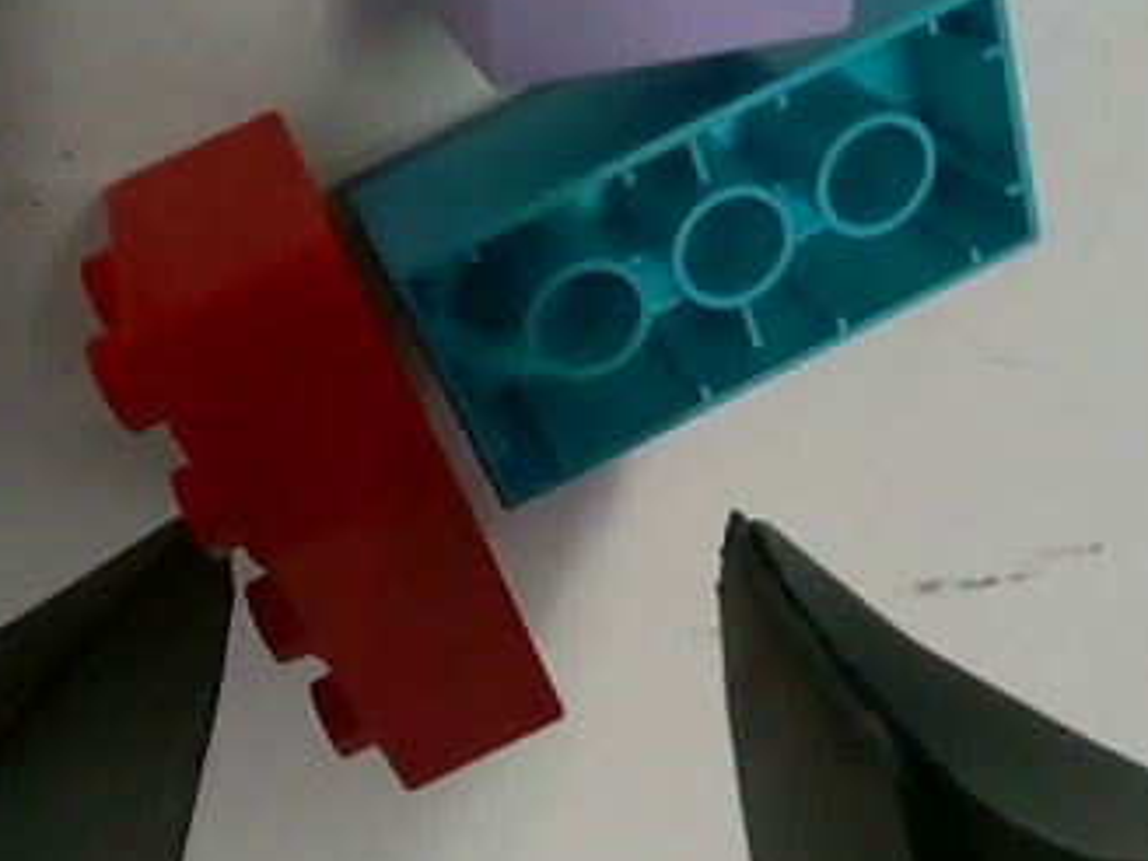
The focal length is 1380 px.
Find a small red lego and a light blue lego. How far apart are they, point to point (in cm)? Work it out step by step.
Small red lego: at (243, 341), depth ≈ 11.4 cm
Light blue lego: at (617, 250), depth ≈ 13.3 cm
Difference across the image ≈ 3.4 cm
Depth difference = 13.3 − 11.4 = 1.9 cm
Straight-line distance = √(difference across the image² + depth difference²) = √(3.4² + 1.9²) = 3.9 cm
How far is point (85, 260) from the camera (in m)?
0.13
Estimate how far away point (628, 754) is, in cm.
20.2
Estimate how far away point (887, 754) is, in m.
0.09
